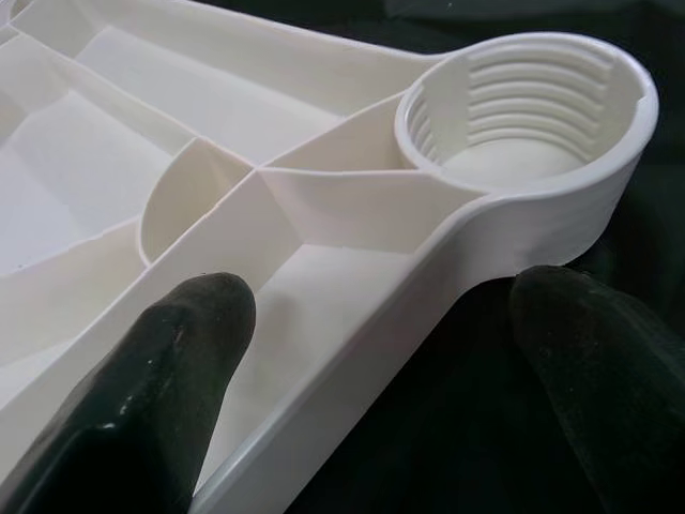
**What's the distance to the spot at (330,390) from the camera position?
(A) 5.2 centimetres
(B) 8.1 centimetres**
B

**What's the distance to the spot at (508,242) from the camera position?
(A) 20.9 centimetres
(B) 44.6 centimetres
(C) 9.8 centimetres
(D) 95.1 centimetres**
C

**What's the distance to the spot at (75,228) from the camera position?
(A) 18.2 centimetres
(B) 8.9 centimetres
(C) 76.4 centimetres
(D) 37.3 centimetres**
A

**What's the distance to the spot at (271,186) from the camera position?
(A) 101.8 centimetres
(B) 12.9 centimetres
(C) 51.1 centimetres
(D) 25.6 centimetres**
B

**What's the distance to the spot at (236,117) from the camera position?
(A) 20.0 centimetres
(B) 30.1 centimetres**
A

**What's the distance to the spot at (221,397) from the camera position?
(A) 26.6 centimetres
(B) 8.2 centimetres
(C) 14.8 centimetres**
B

